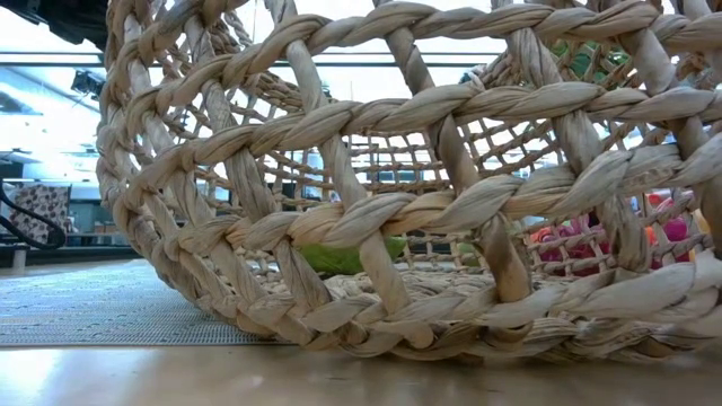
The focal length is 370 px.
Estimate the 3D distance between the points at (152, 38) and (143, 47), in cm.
2.5
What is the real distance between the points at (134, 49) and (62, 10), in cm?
6.1
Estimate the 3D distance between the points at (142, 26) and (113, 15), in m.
0.024
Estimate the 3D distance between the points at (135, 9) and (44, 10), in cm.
7.3
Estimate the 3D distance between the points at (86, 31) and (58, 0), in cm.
2.6
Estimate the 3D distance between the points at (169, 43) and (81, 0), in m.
0.069
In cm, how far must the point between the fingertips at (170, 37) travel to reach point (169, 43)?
0.7
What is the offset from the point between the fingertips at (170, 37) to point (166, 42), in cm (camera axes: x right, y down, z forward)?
-0.7, 0.2, 0.5
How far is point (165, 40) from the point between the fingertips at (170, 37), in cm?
0.9
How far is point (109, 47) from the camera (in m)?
0.349
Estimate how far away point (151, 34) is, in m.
0.327
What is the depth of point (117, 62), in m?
0.393
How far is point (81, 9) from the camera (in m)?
0.311
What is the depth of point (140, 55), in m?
0.422
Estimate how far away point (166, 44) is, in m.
0.344
